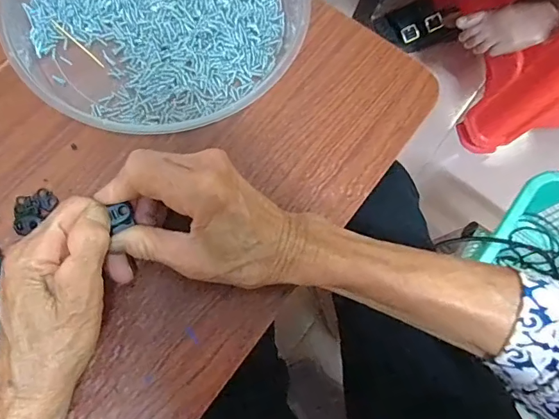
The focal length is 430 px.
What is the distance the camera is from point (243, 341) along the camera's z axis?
0.290m

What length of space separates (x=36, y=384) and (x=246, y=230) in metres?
0.135

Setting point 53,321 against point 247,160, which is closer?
point 53,321

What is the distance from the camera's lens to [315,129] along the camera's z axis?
347 mm

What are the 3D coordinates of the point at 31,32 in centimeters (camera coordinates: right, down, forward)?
(-20.3, -14.5, 32.3)

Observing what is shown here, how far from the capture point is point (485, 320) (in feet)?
0.906

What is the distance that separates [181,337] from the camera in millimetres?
286

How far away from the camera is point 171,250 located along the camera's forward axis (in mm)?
252

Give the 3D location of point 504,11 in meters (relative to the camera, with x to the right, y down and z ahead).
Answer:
(0.398, -0.359, 0.831)

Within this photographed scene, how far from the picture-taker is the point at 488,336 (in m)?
0.280

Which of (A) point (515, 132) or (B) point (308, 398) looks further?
(A) point (515, 132)

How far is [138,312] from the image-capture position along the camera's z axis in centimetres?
28.5

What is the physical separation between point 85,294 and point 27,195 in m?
0.122

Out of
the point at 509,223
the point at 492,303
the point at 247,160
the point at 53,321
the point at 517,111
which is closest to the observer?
the point at 53,321

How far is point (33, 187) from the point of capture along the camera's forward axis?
0.974 ft

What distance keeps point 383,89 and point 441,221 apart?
0.675 metres

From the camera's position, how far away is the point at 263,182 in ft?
1.060

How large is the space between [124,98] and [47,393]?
0.698ft

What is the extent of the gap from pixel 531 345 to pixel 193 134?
0.254 m

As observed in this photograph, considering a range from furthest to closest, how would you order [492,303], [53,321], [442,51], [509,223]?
[442,51]
[509,223]
[492,303]
[53,321]

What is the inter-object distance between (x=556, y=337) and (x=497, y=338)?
2.9cm

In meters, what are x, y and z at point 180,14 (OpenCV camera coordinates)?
(-0.081, -0.158, 0.335)

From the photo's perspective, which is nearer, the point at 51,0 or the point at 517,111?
the point at 51,0
